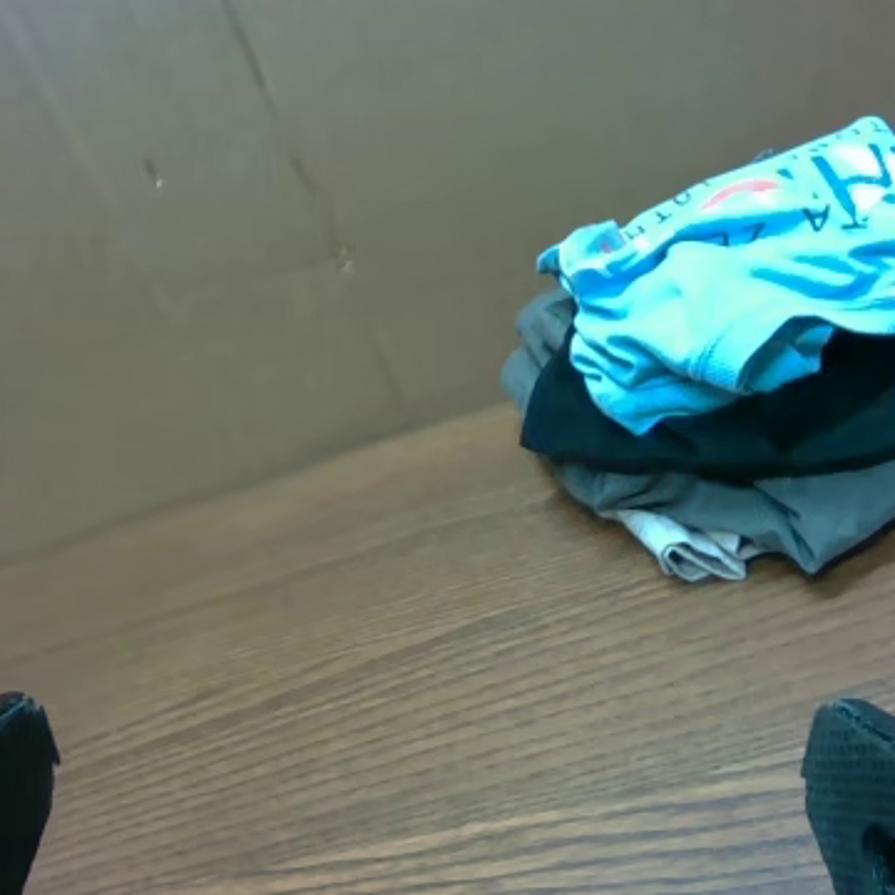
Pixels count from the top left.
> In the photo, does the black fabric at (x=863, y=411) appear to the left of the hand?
no
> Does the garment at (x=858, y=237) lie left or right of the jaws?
right
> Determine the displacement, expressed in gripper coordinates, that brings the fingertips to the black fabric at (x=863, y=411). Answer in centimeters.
right: 18.5 cm, down: 5.9 cm and forward: 24.8 cm
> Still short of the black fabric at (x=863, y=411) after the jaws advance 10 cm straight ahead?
yes
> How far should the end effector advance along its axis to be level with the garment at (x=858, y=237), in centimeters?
28.7 cm
